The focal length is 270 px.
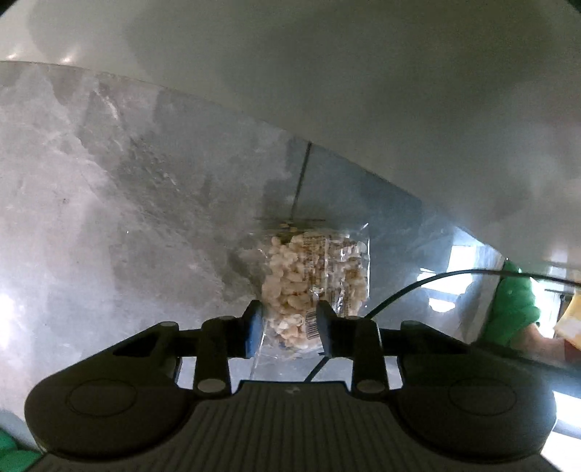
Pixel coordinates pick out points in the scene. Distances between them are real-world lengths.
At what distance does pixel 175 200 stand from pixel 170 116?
0.057 meters

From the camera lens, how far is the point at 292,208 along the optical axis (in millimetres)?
179

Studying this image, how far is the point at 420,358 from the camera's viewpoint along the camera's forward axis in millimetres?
67

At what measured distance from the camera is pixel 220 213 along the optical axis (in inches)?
6.70

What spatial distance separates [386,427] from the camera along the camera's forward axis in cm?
4.5

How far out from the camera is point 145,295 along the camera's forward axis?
0.541 ft

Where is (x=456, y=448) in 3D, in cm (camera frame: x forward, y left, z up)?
(3.4, -3.2, -4.1)

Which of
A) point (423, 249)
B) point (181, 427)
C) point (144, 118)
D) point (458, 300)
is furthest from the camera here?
point (458, 300)

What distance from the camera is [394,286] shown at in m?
0.217

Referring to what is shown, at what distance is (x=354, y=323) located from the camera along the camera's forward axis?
101mm

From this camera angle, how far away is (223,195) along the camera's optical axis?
16.8 centimetres

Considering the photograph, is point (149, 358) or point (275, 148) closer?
point (149, 358)

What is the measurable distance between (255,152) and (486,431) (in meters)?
0.177

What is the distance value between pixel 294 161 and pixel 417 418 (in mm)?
162

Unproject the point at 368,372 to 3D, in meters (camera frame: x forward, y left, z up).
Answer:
(0.066, -0.021, -0.035)

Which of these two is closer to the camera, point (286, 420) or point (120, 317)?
point (286, 420)

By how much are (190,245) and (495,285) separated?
0.437m

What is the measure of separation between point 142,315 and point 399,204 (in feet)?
0.697

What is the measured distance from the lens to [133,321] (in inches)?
6.41

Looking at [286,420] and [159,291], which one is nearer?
[286,420]

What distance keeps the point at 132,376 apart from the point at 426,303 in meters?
0.258

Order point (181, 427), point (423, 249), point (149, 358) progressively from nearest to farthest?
point (181, 427) → point (149, 358) → point (423, 249)

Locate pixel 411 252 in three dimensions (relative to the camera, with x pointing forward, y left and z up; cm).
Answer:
(21.9, -10.3, -0.9)
